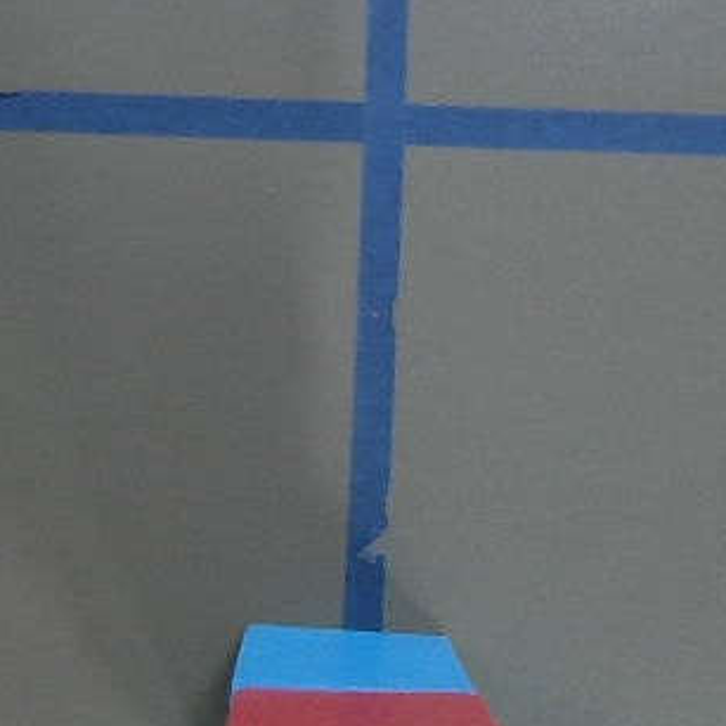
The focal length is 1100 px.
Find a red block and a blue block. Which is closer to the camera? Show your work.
Red block: pixel (270, 717), depth ≈ 19.9 cm
Blue block: pixel (313, 658), depth ≈ 24.2 cm
Comparison: 19.9 < 24.2
Answer: red block
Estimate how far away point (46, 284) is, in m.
0.27
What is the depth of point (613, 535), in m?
0.27
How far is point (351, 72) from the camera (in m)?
0.27
